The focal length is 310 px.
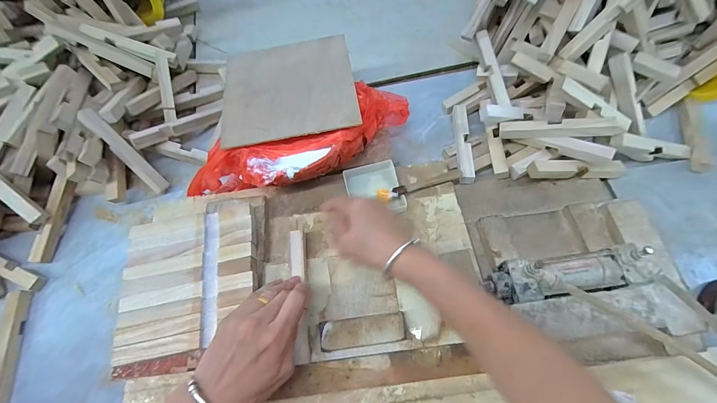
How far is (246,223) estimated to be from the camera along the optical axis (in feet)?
1.240

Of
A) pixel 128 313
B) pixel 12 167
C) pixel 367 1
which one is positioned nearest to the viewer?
pixel 128 313

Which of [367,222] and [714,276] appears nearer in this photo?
[367,222]

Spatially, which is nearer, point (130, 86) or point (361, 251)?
point (361, 251)

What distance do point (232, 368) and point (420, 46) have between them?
0.618 metres

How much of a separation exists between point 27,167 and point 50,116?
84 millimetres

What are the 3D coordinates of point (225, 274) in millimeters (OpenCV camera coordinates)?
(-151, 83, 357)

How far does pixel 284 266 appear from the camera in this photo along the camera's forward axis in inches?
14.84

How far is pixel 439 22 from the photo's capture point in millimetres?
643

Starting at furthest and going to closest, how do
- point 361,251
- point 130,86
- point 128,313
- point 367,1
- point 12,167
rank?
point 367,1 → point 130,86 → point 12,167 → point 128,313 → point 361,251

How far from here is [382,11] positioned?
0.681 m

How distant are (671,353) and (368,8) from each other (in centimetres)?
74.8

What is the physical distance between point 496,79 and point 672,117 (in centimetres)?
29.8

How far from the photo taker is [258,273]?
0.373 metres

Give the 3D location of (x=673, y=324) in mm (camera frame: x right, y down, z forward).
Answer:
(321, 126, 321)

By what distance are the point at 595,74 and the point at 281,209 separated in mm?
467

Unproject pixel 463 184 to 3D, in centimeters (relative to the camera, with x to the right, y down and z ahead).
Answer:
(15.3, -2.4, 45.9)

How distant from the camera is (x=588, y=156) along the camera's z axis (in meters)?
0.429

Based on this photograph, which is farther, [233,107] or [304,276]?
[233,107]

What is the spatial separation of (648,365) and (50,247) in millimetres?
783

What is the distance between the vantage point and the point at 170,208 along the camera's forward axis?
0.449 m

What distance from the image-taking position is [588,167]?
43.3 centimetres

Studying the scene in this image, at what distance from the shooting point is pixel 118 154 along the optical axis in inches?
18.86
